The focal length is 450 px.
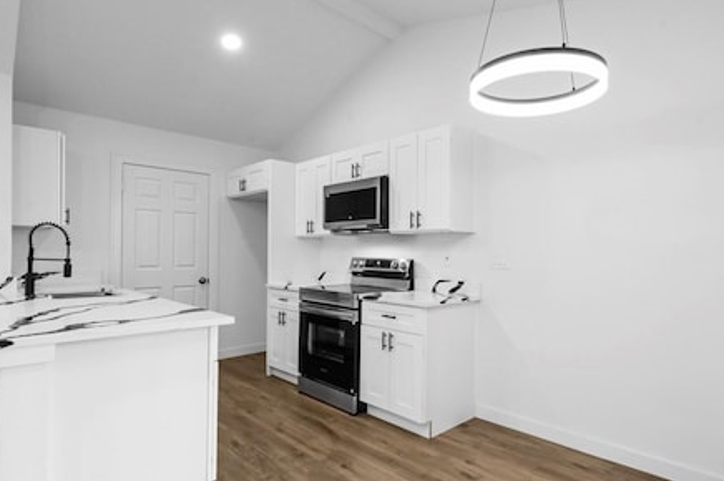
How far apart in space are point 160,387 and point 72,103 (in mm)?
3582

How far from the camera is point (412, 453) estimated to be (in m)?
2.81

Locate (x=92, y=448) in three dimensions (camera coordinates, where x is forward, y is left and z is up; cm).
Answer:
(188, 108, -84)

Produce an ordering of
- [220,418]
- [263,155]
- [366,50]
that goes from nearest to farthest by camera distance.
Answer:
[220,418]
[366,50]
[263,155]

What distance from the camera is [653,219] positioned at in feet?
8.33

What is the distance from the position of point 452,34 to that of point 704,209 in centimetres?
238

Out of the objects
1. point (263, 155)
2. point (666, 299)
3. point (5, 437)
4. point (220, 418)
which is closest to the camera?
point (5, 437)

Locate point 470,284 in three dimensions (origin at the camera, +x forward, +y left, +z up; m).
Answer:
(3.51, -0.89, -0.36)

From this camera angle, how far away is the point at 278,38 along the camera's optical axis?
13.5 ft

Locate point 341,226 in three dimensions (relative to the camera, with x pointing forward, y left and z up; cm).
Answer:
(412, 17, 12)

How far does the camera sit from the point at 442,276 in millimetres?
3732

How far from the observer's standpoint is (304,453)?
2.85m

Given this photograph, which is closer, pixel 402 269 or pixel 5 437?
pixel 5 437

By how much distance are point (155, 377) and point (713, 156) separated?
10.0 ft

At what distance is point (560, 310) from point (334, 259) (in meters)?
2.53

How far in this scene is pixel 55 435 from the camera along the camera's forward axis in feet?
5.96

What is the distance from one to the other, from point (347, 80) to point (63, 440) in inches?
158

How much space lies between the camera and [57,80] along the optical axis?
4.15 m

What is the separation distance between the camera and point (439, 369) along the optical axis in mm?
3145

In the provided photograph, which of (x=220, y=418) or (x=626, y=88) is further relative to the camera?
(x=220, y=418)

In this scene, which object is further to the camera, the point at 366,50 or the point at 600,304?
the point at 366,50

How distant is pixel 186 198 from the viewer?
5.28 m

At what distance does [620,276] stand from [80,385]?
288 centimetres
